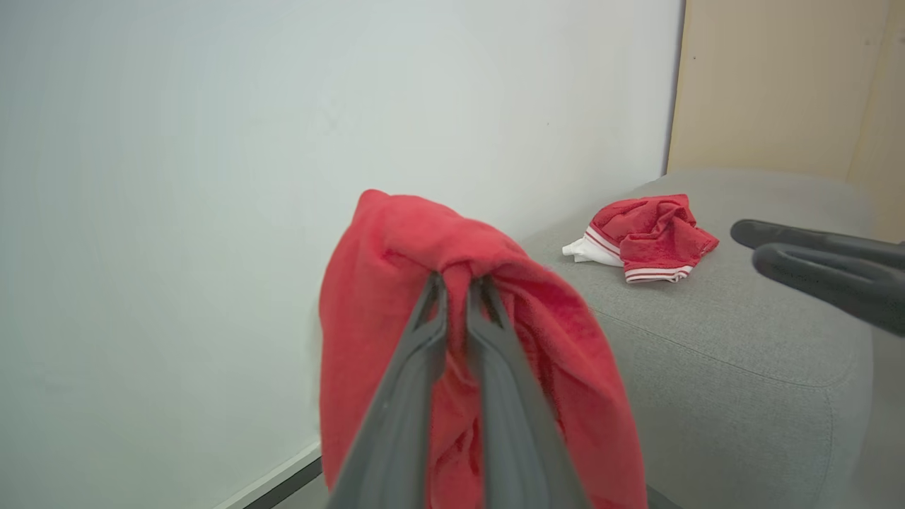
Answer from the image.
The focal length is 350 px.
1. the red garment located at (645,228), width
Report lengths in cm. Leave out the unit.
11.5
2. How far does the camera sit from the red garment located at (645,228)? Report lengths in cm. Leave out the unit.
49.6
